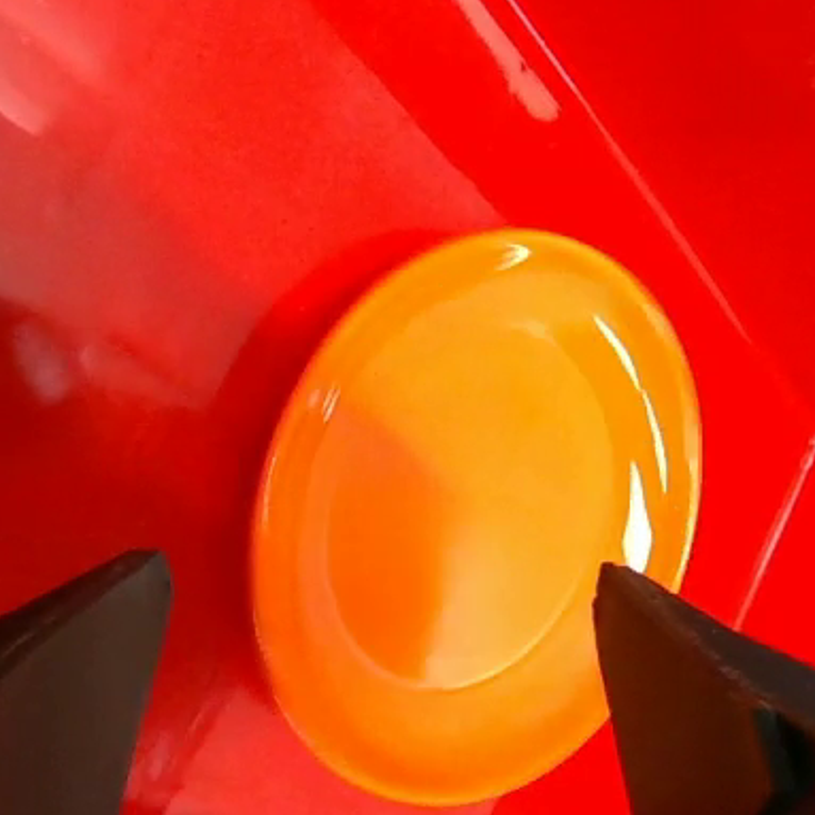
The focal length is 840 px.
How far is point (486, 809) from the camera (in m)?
0.276
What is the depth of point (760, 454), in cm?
33.3
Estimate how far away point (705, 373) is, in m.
0.295
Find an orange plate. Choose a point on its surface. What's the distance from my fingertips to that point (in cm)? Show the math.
Where the fingertips would meet: pixel (374, 576), depth ≈ 14.9 cm
Orange plate: pixel (490, 433), depth ≈ 22.5 cm
Forward = object depth − fingertip depth = 22.5 − 14.9 = 7.6 cm
Right of the fingertips ≈ 2.8 cm
Down from the fingertips ≈ -3.0 cm
Total distance = √(forward² + right² + down²) = √(7.6² + 2.8² + (-3.0)²) = 8.6 cm
